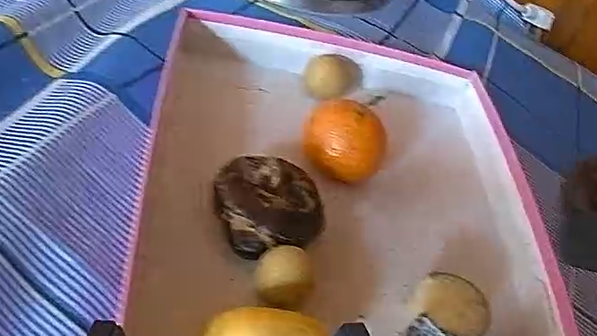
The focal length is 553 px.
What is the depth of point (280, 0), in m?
0.390
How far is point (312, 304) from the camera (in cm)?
22.1
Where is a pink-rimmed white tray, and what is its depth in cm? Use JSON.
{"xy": [442, 163], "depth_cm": 29.8}
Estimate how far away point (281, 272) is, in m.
0.206
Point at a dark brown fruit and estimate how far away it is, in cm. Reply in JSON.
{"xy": [267, 204], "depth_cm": 21.9}
